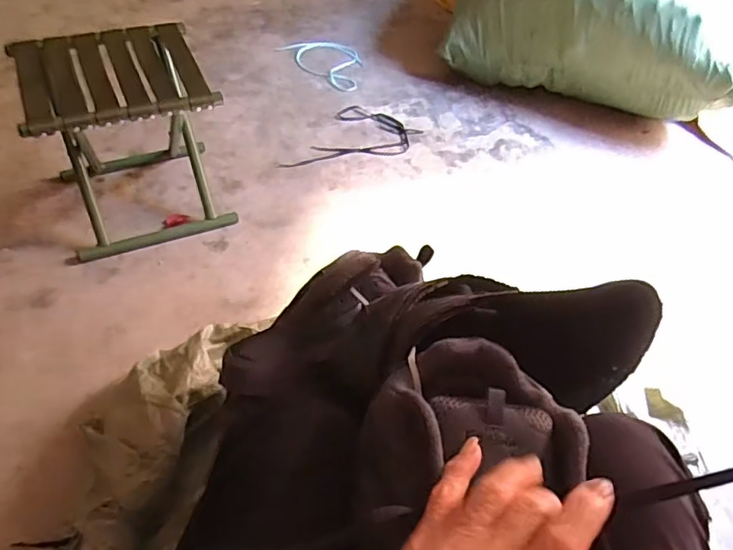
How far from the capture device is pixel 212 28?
1.668 m

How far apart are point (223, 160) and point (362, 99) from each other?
437mm

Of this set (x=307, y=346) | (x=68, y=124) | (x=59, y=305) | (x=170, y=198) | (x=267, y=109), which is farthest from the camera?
(x=267, y=109)

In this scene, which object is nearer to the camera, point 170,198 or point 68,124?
point 68,124

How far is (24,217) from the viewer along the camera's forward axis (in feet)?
3.719

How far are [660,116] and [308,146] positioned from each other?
92.0 cm

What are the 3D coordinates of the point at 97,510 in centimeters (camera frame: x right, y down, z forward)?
(-32.0, 28.0, 66.2)

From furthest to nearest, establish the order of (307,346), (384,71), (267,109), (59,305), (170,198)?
(384,71), (267,109), (170,198), (59,305), (307,346)

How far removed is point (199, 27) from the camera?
5.437 feet

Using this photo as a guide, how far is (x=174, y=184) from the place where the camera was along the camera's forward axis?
1235 mm

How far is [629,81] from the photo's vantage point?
138.1cm

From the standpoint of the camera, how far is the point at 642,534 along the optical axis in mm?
342

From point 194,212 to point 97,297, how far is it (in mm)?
280

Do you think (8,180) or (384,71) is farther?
(384,71)

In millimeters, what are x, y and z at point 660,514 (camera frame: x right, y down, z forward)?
(185, 151, 350)

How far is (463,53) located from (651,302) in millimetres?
1194

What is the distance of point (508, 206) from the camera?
1.353m

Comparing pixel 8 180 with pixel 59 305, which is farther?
pixel 8 180

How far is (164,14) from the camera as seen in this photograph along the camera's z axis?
1.695 m

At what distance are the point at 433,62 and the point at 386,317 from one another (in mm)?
1350

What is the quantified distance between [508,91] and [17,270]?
127.8 cm

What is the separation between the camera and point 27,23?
1.601 metres

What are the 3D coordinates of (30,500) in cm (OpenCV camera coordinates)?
(-45.6, 30.5, 75.3)
